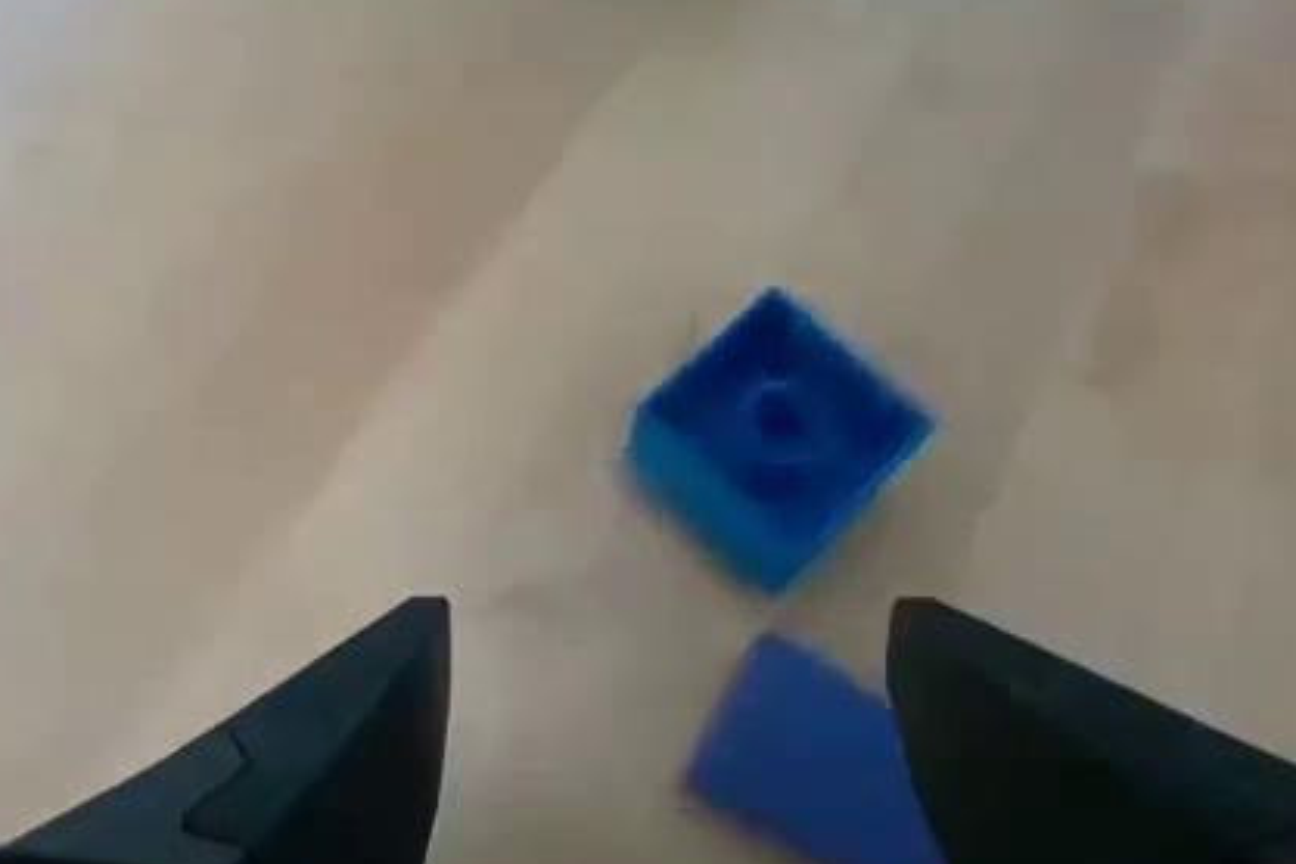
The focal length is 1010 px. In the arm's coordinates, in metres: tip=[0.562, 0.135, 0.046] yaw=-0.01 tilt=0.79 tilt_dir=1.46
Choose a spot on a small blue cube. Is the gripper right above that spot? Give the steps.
Small blue cube: pixel (778, 433)
Going straight down, the gripper lands at: (614, 731)
Error right in the picture ≈ 0.021 m
Error up in the picture ≈ 0.038 m
Picture right, in the arm's axes = (cos(yaw), sin(yaw)) = (cos(-0.01), sin(-0.01)) = (1.000, -0.010)
Picture up, in the arm's axes = (-sin(yaw), cos(yaw)) = (0.010, 1.000)
Move = error right × picture right + error up × picture up = 0.021 × (1.000, -0.010) + 0.038 × (0.010, 1.000) = (0.021, 0.038) m
Goal = tip + move = (0.562, 0.135) + (0.021, 0.038) = (0.583, 0.173) m
Length of the move = √(0.021² + 0.038²) = 0.043 m
Lined up (within 0.02 m)? 0.043 ≥ 0.02, so no
